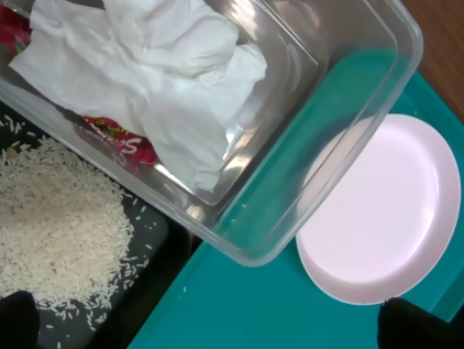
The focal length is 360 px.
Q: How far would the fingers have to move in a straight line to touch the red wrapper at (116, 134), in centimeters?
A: 18.2 centimeters.
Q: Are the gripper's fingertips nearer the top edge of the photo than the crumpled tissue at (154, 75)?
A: No.
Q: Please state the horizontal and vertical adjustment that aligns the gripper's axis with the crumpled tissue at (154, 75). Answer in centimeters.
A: 3.7 centimeters left, 3.3 centimeters up.
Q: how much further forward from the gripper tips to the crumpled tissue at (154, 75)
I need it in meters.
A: 0.174 meters.
